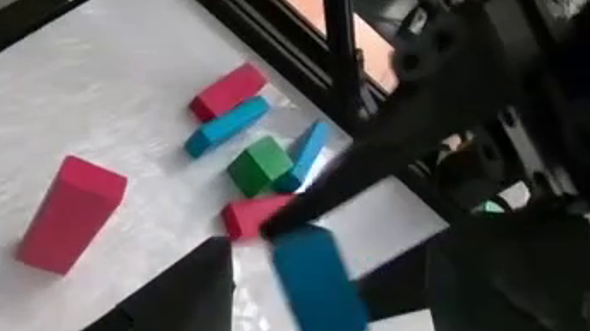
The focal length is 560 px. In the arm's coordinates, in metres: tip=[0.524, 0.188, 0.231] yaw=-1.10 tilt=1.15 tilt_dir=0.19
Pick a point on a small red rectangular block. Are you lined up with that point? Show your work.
Small red rectangular block: pixel (246, 213)
Where the gripper would land if lowered vertically: (285, 296)
Offset right in the image: about 0.088 m (measured parallel to the ground, though from here the point appears left of the landing spot)
Offset up in the image: about 0.172 m
Image right, in the arm's axes = (cos(yaw), sin(yaw)) = (cos(-1.10), sin(-1.10)) = (0.454, -0.891)
Image up, in the arm's axes = (-sin(yaw), cos(yaw)) = (0.891, 0.454)
Move = offset right * image right + offset up * image up = 0.088 * (0.454, -0.891) + 0.172 * (0.891, 0.454) = (0.193, 0.000) m
Goal = tip + move = (0.524, 0.188) + (0.193, 0.000) = (0.717, 0.188) m
Distance to move = sqrt(0.193^2 + 0.000^2) = 0.193 m
Lined up (within 0.02 m)? 0.193 >= 0.02, so no
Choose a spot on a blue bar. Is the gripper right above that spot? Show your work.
Blue bar: pixel (227, 126)
Where the gripper would land if lowered vertically: (285, 296)
Offset right in the image: about 0.064 m (measured parallel to the ground, though from here the point appears left of the landing spot)
Offset up in the image: about 0.233 m
Image right, in the arm's axes = (cos(yaw), sin(yaw)) = (cos(-1.10), sin(-1.10)) = (0.454, -0.891)
Image up, in the arm's axes = (-sin(yaw), cos(yaw)) = (0.891, 0.454)
Move = offset right * image right + offset up * image up = 0.064 * (0.454, -0.891) + 0.233 * (0.891, 0.454) = (0.237, 0.049) m
Goal = tip + move = (0.524, 0.188) + (0.237, 0.049) = (0.761, 0.237) m
Distance to move = sqrt(0.237^2 + 0.049^2) = 0.242 m
Lined up (within 0.02 m)? 0.242 >= 0.02, so no
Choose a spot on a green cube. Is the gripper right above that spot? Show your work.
Green cube: pixel (261, 165)
Where the gripper would land if lowered vertically: (285, 296)
Offset right in the image: about 0.090 m (measured parallel to the ground, though from here the point appears left of the landing spot)
Offset up in the image: about 0.203 m
Image right, in the arm's axes = (cos(yaw), sin(yaw)) = (cos(-1.10), sin(-1.10)) = (0.454, -0.891)
Image up, in the arm's axes = (-sin(yaw), cos(yaw)) = (0.891, 0.454)
Move = offset right * image right + offset up * image up = 0.090 * (0.454, -0.891) + 0.203 * (0.891, 0.454) = (0.222, 0.012) m
Goal = tip + move = (0.524, 0.188) + (0.222, 0.012) = (0.746, 0.200) m
Distance to move = sqrt(0.222^2 + 0.012^2) = 0.222 m
Lined up (within 0.02 m)? 0.222 >= 0.02, so no
